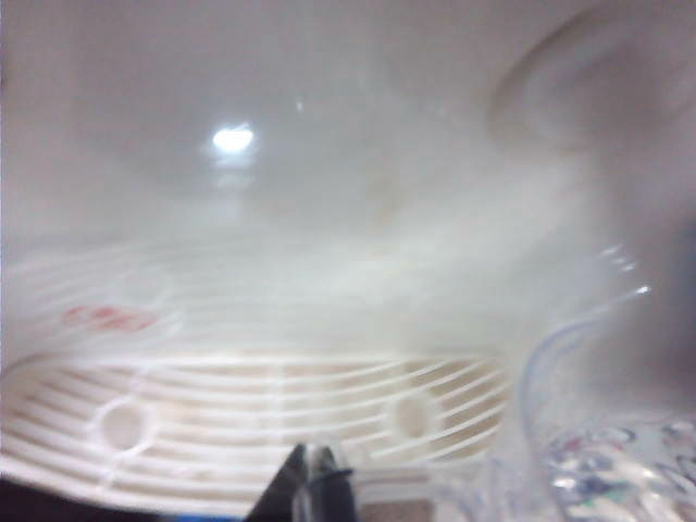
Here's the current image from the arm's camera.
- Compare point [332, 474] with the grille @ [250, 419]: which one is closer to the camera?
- point [332, 474]
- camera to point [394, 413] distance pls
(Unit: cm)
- 22.0 centimetres
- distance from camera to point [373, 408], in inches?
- 8.6 inches
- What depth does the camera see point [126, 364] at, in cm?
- 20.9 centimetres
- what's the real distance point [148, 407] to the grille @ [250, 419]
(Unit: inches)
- 1.7 inches
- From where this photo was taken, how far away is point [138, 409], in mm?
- 205 millimetres
